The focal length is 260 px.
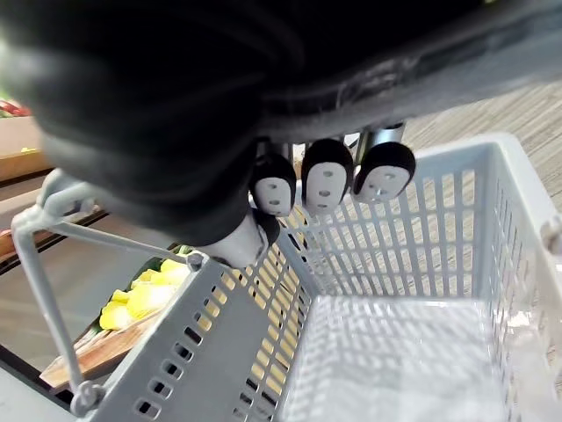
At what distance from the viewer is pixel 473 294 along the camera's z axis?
0.29m

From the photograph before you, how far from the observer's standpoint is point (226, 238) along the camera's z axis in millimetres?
85

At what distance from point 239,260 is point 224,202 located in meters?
0.04

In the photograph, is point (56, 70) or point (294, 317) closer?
point (56, 70)

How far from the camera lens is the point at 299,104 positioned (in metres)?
0.06

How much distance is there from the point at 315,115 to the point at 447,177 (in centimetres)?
21.2

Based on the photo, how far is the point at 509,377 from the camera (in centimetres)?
16.6

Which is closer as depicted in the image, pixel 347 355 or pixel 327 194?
pixel 327 194

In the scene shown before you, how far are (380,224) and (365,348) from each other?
0.15 meters

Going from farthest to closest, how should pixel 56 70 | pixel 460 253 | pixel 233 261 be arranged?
pixel 460 253 → pixel 233 261 → pixel 56 70

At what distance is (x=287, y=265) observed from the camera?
0.35 m

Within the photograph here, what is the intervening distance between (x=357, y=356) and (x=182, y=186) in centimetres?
32.4

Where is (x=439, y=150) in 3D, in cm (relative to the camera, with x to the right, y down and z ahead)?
(12.6, -5.4, 20.2)

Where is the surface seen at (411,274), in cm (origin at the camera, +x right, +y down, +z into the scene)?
(16.1, 6.2, 31.0)

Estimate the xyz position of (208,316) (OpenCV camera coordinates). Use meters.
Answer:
(-0.058, 0.085, 0.237)

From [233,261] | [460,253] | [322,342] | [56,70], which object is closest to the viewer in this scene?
[56,70]

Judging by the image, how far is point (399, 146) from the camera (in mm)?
97

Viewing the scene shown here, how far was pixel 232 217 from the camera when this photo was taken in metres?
0.08

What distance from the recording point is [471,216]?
0.23m

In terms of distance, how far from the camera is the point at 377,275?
32.7 cm

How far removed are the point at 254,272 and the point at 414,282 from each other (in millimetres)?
197

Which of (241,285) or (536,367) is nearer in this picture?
(536,367)

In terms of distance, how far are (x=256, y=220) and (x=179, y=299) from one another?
142 millimetres
